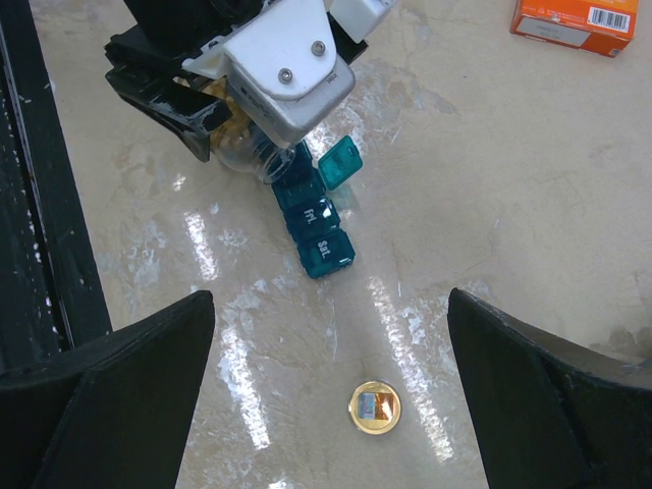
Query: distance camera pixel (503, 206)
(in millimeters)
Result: 335 mm
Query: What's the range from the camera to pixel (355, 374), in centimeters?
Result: 30.7 cm
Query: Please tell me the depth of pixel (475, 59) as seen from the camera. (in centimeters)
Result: 36.7 cm
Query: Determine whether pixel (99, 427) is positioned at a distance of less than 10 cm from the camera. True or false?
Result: true
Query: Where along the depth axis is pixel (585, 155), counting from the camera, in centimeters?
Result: 34.4 cm
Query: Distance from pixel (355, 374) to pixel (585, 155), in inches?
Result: 10.7 in
